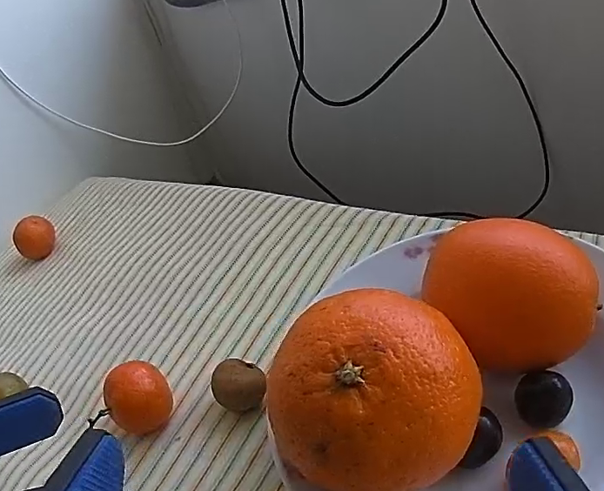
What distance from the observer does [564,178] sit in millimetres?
457

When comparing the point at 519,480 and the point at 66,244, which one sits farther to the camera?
the point at 66,244

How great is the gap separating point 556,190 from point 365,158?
0.201m

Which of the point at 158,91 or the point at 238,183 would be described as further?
the point at 238,183

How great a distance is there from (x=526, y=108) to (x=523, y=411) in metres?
0.325

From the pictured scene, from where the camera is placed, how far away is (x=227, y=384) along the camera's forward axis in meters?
0.242

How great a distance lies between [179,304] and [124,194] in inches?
7.24

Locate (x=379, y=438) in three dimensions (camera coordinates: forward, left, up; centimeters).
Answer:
(15.1, -2.3, -5.7)

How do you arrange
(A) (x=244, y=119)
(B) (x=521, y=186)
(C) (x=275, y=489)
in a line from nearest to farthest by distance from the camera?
1. (C) (x=275, y=489)
2. (B) (x=521, y=186)
3. (A) (x=244, y=119)

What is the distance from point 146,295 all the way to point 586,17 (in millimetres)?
389

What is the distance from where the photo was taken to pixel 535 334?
0.613 feet

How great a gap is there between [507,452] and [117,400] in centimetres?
17.8

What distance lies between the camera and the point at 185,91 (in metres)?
0.631

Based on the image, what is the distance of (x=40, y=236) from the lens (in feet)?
1.377

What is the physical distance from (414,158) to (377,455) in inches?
16.45

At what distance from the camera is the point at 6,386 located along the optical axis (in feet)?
0.926

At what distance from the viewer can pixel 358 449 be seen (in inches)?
5.99

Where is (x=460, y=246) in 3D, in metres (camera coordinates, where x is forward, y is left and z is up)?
(0.208, -0.063, 0.000)

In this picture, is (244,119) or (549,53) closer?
(549,53)

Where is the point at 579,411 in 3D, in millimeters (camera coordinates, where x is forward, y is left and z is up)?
(194, -115, -67)

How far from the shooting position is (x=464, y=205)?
0.537m

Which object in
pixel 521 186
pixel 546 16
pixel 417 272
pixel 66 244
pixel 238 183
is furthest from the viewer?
pixel 238 183

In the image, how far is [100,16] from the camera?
1.733 ft
